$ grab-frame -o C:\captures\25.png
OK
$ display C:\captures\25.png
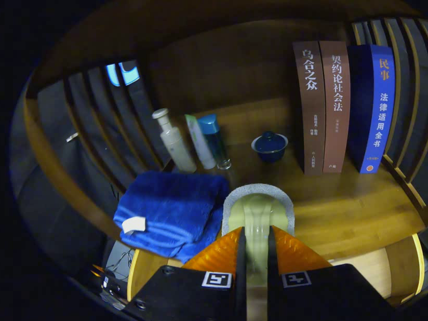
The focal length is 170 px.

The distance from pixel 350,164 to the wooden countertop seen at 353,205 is 11.7 centimeters.
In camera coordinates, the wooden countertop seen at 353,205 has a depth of 19.0 centimeters.
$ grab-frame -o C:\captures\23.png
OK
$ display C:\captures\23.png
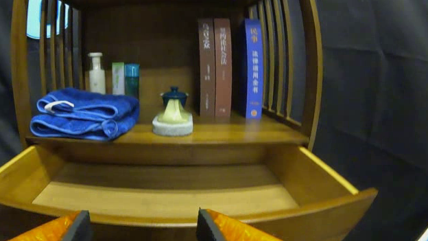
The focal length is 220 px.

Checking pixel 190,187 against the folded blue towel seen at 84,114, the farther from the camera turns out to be pixel 190,187.
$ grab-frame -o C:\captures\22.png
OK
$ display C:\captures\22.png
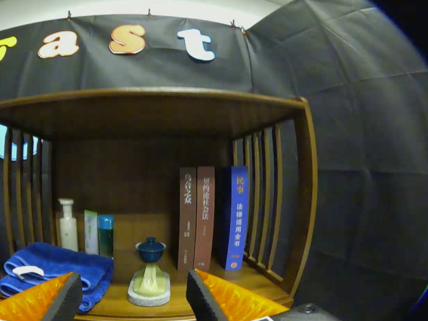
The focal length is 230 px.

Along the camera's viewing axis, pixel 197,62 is 114.0 centimeters out.
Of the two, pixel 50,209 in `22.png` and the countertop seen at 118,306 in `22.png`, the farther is pixel 50,209 in `22.png`.
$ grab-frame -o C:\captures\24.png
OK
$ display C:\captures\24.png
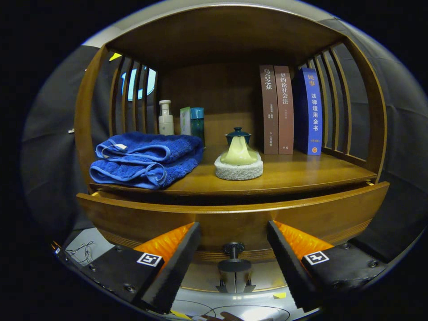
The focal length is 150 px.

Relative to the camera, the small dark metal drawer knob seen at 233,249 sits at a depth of 12.0 centimeters.
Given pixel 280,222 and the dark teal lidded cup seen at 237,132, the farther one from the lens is the dark teal lidded cup seen at 237,132.
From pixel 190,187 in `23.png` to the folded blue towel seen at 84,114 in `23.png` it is 25.1 centimeters.
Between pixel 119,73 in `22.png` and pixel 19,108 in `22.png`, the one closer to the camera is pixel 19,108 in `22.png`.
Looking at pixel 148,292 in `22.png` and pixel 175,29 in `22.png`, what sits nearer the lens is pixel 148,292 in `22.png`.
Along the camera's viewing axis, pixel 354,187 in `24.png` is 14.5 centimeters out.
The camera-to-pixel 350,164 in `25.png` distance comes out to 25.9 centimeters.
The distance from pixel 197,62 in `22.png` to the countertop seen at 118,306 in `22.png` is 124.6 centimeters.
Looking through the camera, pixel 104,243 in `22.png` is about 45.5 centimeters away.
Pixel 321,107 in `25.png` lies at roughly 19.4 centimeters from the camera.
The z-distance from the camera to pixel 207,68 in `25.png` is 35.2 centimeters.
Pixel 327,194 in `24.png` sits 15.2 centimeters from the camera.
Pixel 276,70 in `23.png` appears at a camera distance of 56.0 centimeters.
